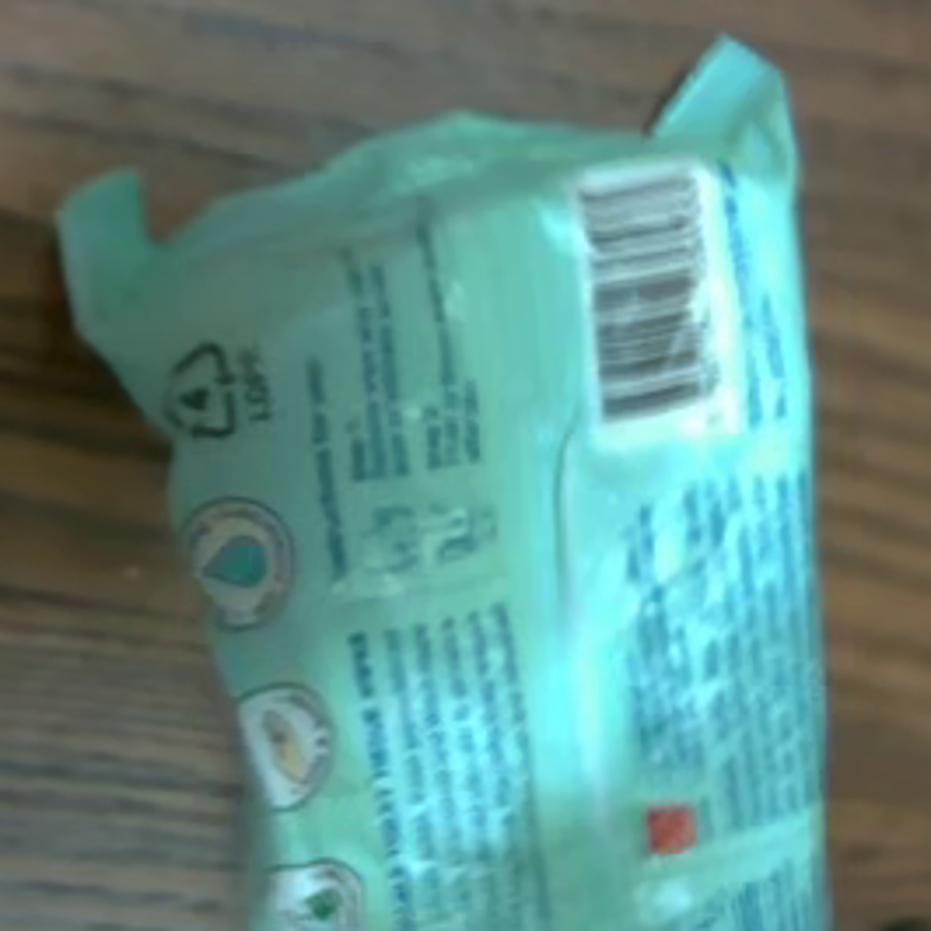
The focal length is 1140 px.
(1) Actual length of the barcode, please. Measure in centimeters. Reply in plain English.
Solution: Best guess, 2.5 cm.
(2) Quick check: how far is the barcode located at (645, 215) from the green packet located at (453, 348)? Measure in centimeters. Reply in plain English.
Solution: I get 2.4 cm.
